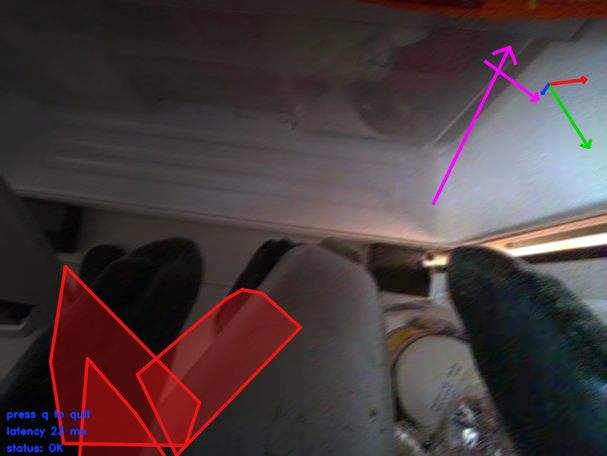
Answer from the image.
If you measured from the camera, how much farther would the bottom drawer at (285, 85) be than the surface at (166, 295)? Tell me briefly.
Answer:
Looks like 33.4cm.
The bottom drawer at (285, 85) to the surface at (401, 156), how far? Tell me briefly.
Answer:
I'd say 15.1cm.
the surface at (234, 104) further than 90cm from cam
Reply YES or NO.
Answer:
NO.
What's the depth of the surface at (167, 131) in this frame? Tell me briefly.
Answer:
Maybe 45.5cm.
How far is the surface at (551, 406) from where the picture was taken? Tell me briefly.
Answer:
It's 6.4cm away.
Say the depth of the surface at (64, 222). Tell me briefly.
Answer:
Around 52.8cm.
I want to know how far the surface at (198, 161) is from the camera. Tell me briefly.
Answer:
45.9cm.
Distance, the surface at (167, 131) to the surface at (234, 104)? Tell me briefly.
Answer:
Best guess: 8.6cm.
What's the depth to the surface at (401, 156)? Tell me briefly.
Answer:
The depth is 43.7cm.
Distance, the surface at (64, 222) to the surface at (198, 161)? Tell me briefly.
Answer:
About 22.7cm.
